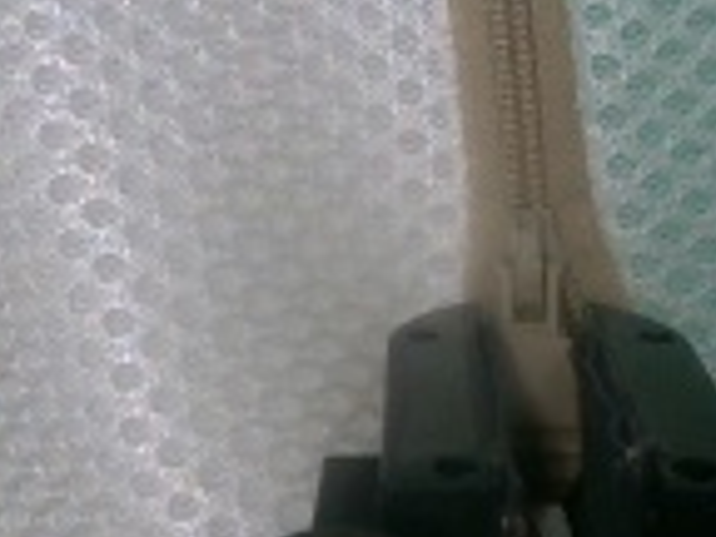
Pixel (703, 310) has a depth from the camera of 5 in.
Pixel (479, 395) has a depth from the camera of 3 in.
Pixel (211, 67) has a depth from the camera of 5 in.
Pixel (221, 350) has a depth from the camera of 5 in.
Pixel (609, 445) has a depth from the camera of 3 in.
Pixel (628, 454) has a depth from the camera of 3 in.
